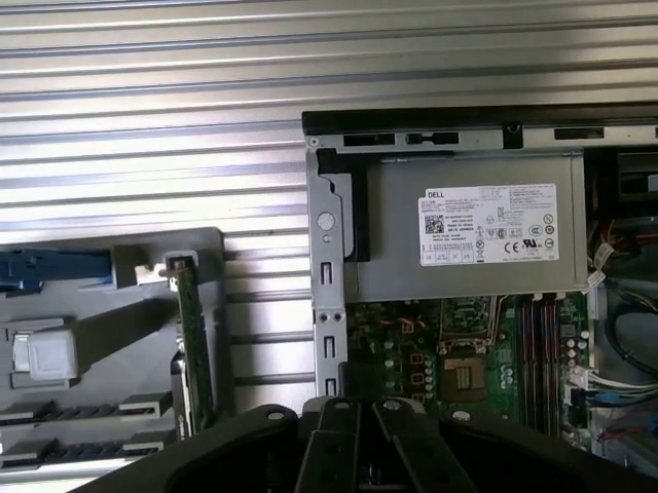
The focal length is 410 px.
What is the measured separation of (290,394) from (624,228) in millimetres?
335

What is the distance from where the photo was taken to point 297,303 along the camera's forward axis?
0.377 m

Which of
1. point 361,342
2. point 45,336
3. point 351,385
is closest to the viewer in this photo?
point 351,385

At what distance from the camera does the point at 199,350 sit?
333 mm

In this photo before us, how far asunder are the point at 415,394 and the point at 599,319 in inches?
7.44

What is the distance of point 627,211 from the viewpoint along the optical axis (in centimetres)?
30.9

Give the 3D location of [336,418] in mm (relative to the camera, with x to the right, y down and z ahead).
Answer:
(2, 44, 106)

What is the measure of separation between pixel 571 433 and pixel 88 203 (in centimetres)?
49.2

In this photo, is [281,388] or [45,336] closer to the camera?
[45,336]

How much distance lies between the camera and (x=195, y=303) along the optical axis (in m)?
0.334

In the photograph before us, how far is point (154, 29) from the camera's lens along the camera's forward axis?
37.0 cm

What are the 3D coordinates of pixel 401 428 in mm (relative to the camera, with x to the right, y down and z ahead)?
(18, 45, 101)

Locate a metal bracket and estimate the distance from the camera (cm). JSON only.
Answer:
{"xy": [187, 392], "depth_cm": 29.9}

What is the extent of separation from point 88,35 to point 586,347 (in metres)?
0.546

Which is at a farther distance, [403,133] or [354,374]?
[403,133]

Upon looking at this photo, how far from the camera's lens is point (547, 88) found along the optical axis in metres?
0.372

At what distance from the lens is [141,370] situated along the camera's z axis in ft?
1.211

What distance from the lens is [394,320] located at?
0.363 metres
